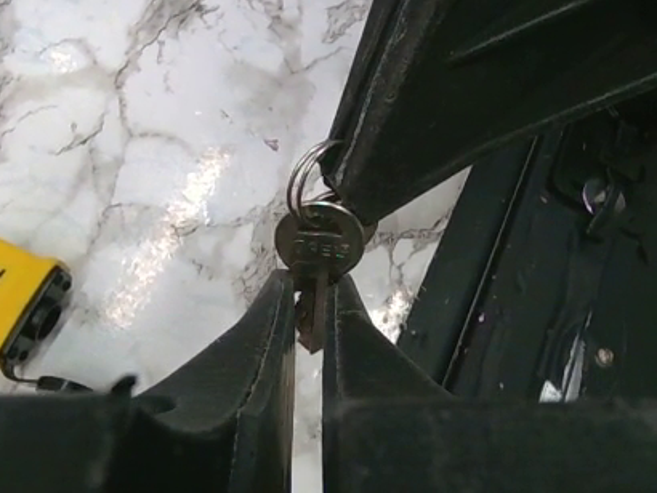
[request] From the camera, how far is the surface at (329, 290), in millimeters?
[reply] approximately 133 mm
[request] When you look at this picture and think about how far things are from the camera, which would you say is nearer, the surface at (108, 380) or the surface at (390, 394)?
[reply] the surface at (390, 394)
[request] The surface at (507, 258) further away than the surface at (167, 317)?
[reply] yes
